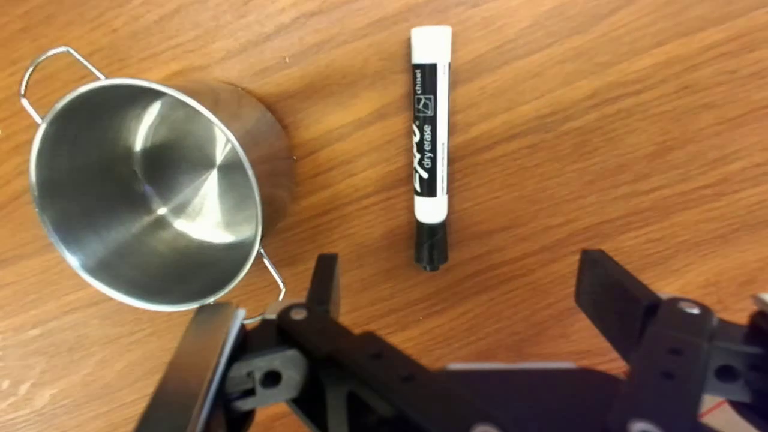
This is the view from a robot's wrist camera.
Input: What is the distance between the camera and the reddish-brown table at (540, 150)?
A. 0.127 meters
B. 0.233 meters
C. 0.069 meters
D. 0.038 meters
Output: B. 0.233 meters
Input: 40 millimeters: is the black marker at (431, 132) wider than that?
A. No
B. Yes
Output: A. No
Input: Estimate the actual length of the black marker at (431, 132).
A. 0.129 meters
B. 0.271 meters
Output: A. 0.129 meters
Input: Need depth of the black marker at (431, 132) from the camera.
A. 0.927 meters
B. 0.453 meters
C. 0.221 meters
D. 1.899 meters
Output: C. 0.221 meters
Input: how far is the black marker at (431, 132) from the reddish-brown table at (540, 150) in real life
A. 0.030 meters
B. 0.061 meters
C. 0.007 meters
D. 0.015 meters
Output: B. 0.061 meters
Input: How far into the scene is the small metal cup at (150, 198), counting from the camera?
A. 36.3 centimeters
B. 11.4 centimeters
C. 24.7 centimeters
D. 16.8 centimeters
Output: C. 24.7 centimeters
